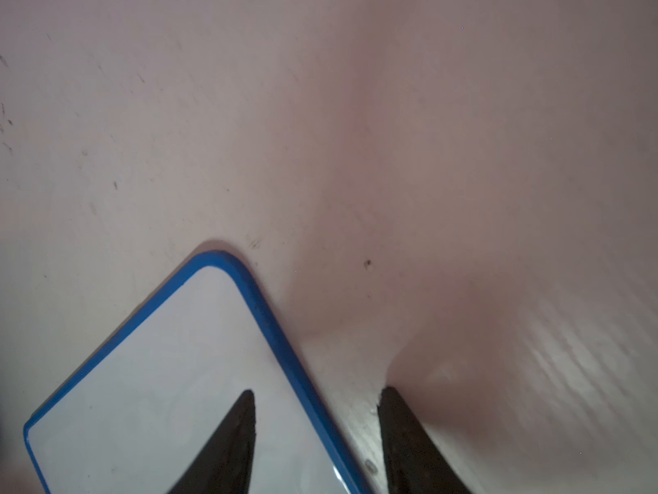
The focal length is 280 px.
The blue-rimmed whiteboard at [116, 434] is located 7 in from the end effector's fingertips.
